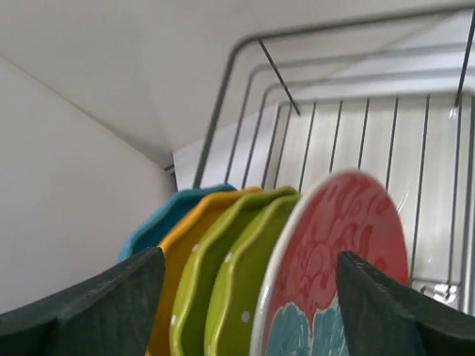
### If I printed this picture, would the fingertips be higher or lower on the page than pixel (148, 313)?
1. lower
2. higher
2

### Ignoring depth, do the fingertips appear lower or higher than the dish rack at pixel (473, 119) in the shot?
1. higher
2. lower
2

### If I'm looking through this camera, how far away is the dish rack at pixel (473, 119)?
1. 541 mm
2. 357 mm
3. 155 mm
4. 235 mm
2

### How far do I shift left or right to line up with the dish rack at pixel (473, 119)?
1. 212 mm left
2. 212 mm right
2

